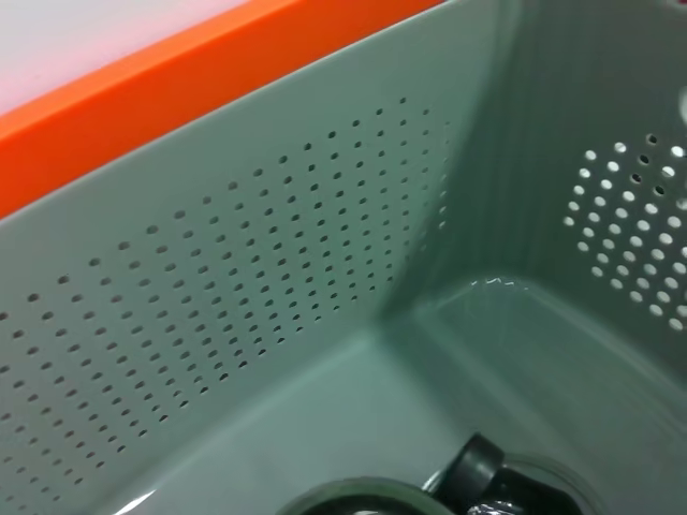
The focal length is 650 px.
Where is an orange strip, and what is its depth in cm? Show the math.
Position in the image: (136, 99)
Edge pixels: (183, 32), (219, 106)
Size in pixels = √((219 - 183)² + (106 - 32)²) = 82 px
Real size ≈ 2.3 cm
Depth = focal length × real size / size in pixels = 650 × 2.3 / 82 = 18.2 cm
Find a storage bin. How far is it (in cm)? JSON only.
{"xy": [413, 247], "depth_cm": 31.6}
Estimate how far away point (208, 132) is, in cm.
20.3
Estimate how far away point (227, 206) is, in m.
0.228
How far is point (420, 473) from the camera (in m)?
0.294
